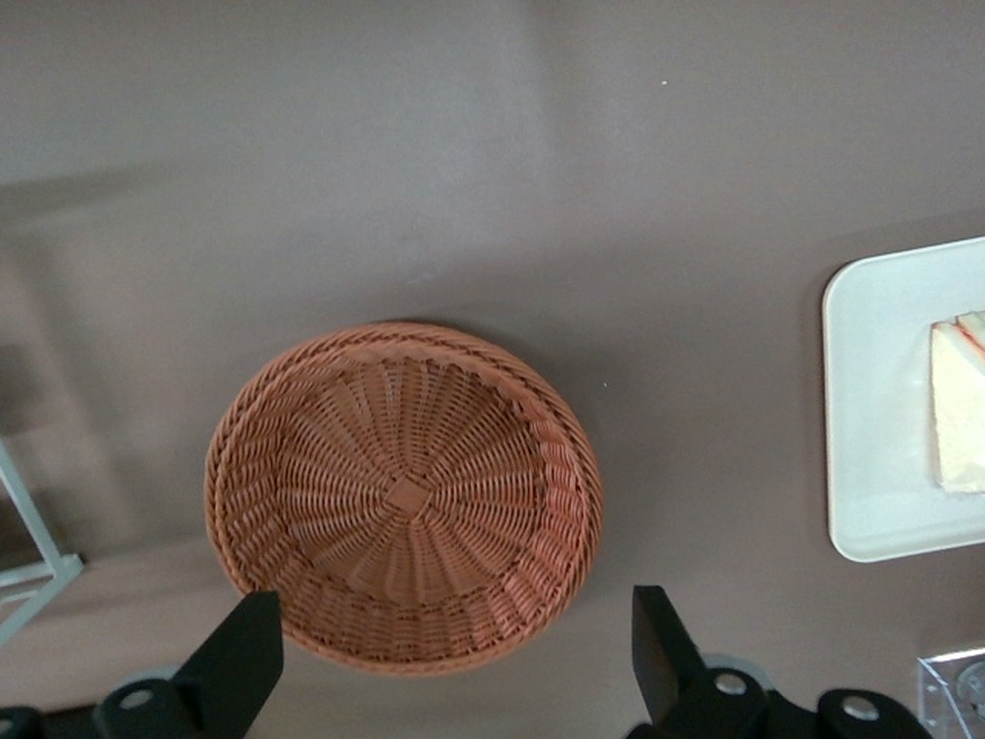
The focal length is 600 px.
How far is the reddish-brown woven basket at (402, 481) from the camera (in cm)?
44.5
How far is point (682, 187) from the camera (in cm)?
43.7
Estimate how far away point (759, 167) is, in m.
0.434
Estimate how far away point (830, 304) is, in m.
0.457
